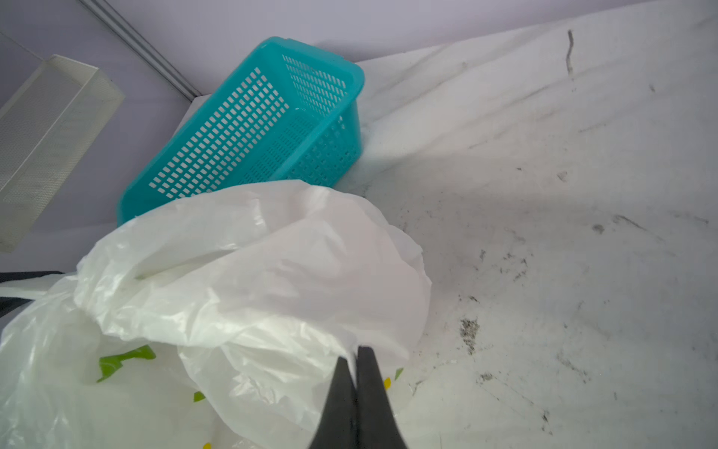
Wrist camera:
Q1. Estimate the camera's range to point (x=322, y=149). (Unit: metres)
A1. Around 0.289 metres

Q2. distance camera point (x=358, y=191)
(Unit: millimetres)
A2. Around 343 millimetres

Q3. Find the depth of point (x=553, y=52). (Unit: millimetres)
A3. Around 310 millimetres

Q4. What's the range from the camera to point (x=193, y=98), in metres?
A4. Around 0.731 metres

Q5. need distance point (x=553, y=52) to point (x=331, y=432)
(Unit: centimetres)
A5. Around 42.7 centimetres

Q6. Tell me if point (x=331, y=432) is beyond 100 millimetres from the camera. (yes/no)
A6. No

